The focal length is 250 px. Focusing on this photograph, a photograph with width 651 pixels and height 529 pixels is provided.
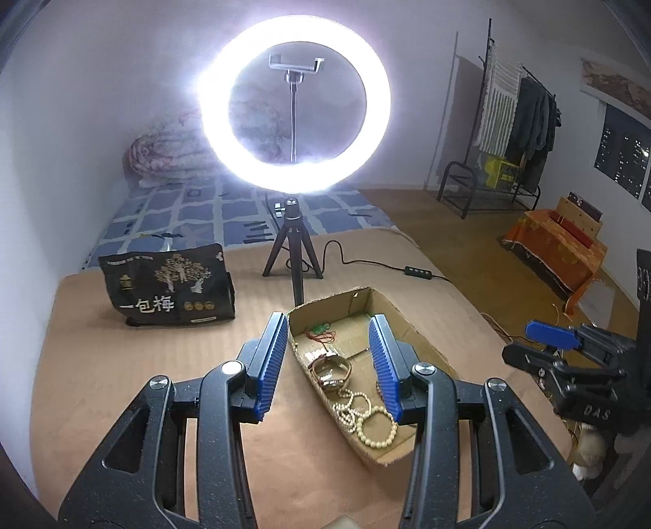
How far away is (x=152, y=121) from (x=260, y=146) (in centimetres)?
51.6

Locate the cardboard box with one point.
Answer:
(411, 336)

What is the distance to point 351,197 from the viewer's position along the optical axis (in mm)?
955

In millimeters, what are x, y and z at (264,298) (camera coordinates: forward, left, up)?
(471, 119, -81)

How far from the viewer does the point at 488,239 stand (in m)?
1.518

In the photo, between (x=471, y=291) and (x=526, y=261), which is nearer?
(x=471, y=291)

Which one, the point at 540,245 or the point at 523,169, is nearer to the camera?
the point at 540,245

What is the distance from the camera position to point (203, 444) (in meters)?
0.044

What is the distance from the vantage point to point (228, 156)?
298 mm

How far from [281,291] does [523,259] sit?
5.409ft

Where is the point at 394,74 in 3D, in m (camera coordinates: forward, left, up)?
(1.406, -0.492, 1.310)

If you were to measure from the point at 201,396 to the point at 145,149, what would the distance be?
112.4 centimetres

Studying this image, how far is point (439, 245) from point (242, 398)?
1.487m

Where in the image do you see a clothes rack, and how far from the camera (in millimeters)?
(516, 134), 1539 millimeters

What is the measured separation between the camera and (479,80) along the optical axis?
1.577m

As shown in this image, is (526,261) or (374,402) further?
(526,261)

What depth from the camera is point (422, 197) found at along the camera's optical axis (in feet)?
6.441

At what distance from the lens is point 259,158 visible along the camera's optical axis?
331 mm

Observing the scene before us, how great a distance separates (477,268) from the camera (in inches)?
48.37
